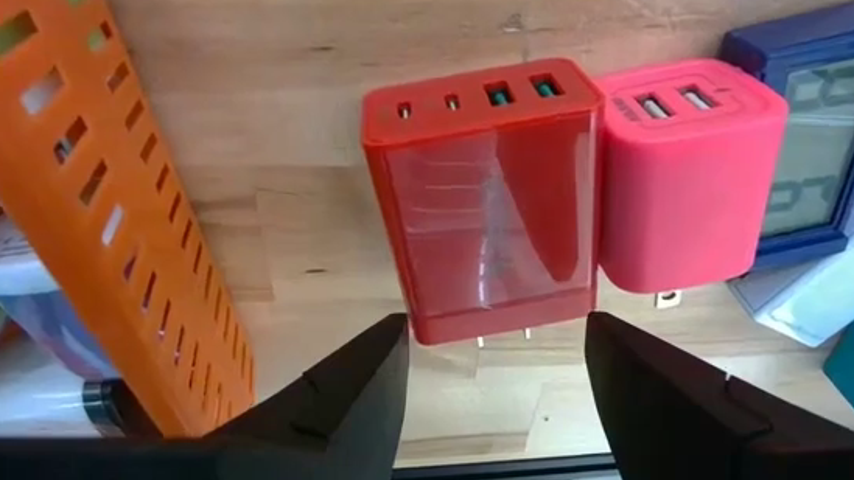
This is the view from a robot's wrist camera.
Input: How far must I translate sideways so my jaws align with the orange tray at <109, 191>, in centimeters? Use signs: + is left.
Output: 6.4
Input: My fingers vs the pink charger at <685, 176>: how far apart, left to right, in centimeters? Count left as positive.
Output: -3.2
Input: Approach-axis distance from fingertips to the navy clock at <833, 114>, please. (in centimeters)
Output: 1.6
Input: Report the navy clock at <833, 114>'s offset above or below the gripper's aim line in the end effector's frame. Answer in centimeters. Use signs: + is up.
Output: 4.4
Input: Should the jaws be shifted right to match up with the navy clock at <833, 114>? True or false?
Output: true
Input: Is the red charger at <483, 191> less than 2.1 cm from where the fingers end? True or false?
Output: false
